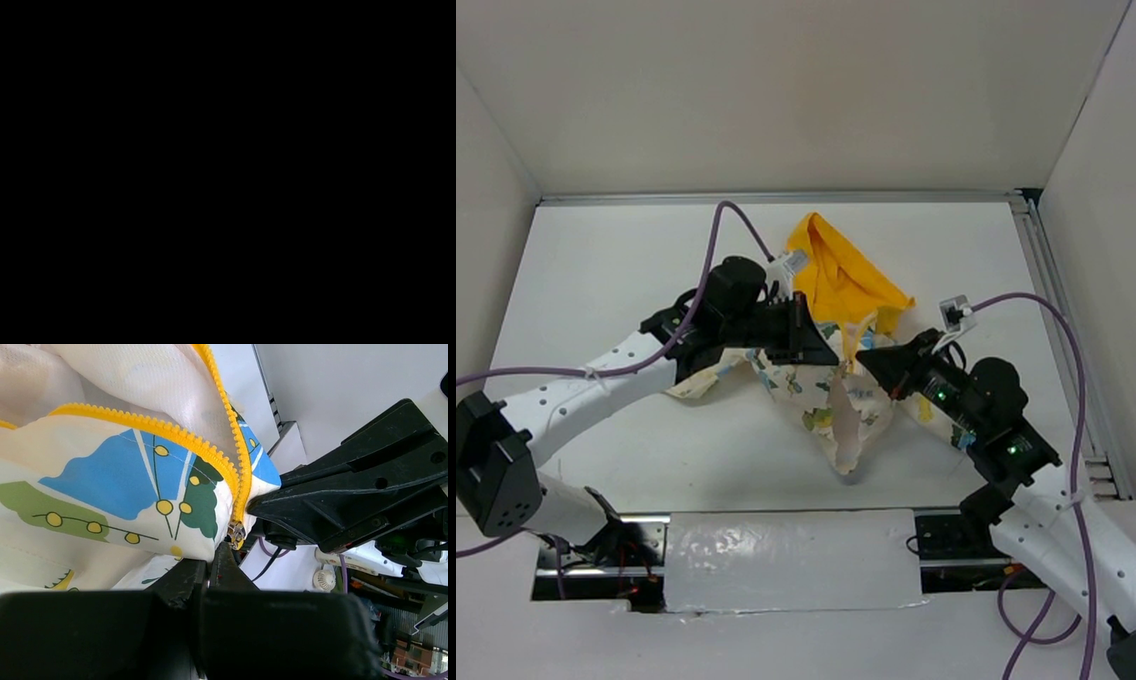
### Between point (178, 374) and point (19, 518), what's the distance?
A: 10.2 cm B: 5.9 cm C: 30.0 cm D: 17.5 cm
A

### Estimate the camera's range to point (25, 497).
A: 6.5 cm B: 10.2 cm
B

### Any idea how far point (367, 455) is from point (153, 543)?
A: 67.4 cm B: 14.2 cm C: 30.9 cm
B

### I'd like to know which is nearer the camera: point (19, 518) or point (367, 455).
A: point (367, 455) B: point (19, 518)
B

### Distance from camera: which is greater, point (153, 543) or point (256, 500)?
A: point (256, 500) B: point (153, 543)
A

### From where this photo was taken, how far away is point (178, 374)?
A: 62.1 cm B: 30.0 cm C: 14.5 cm
C

### Need depth of point (154, 528) from the camera.
A: 37.3 cm B: 19.9 cm C: 10.6 cm
C

